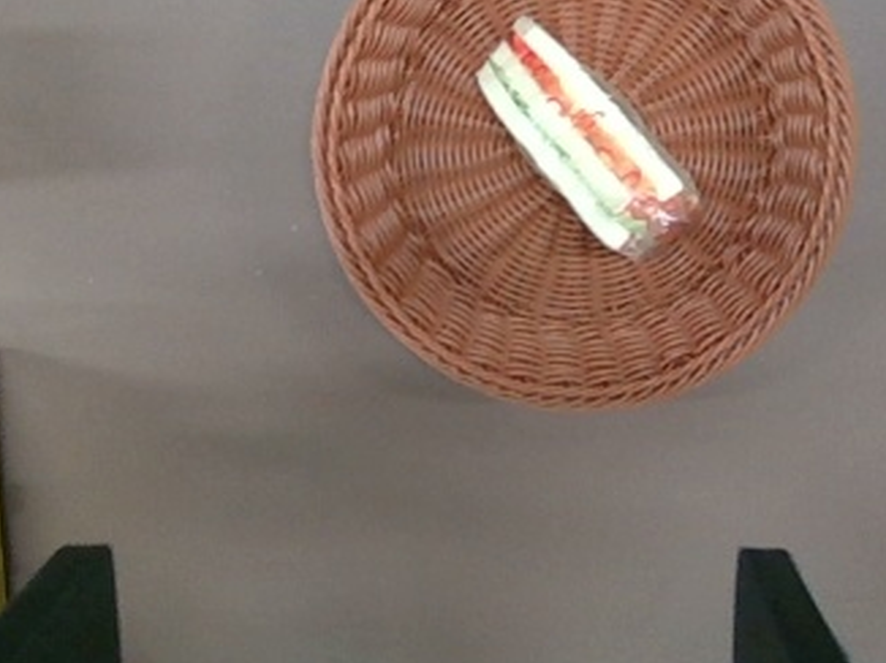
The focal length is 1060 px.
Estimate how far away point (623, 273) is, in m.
0.625
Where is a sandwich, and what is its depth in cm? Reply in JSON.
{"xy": [580, 137], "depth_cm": 52.9}
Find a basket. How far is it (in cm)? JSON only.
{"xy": [409, 281], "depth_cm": 60.9}
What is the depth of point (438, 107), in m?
0.610
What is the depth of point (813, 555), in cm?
67.2
